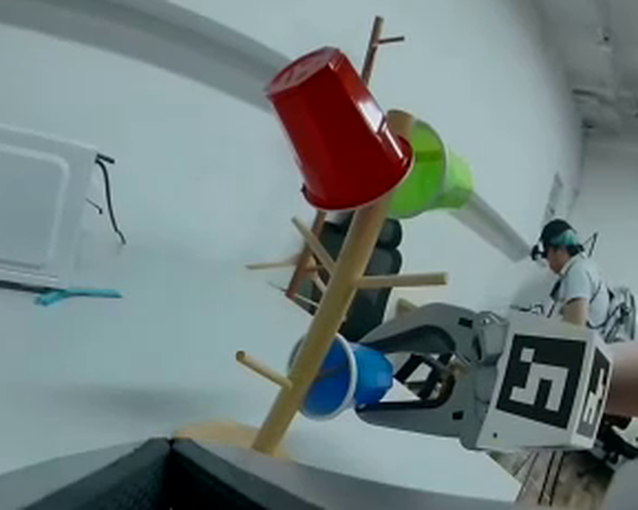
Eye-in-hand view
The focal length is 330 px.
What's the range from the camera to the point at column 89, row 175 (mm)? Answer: Somewhere near 403 millimeters.
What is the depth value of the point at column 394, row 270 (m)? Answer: About 1.751 meters from the camera.
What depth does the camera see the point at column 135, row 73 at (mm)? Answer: Its depth is about 861 millimeters.
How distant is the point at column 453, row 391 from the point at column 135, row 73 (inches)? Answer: Roughly 43.4 inches.
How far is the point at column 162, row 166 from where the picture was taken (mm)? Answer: It's 994 millimeters away.
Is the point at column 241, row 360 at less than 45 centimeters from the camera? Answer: yes
